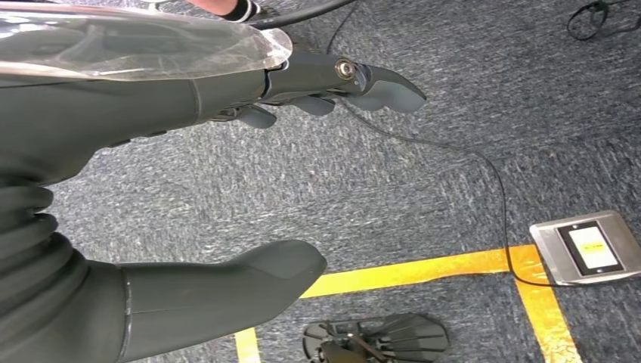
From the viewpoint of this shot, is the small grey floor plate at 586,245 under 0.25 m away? No
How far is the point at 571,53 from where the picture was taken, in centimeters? About 61.9 cm
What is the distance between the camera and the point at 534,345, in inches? About 21.6 in
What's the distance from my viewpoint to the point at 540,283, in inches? About 22.5 in
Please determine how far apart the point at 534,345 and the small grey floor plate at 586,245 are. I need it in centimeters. About 19.7 cm
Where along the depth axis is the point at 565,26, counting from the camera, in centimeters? About 63.7 cm
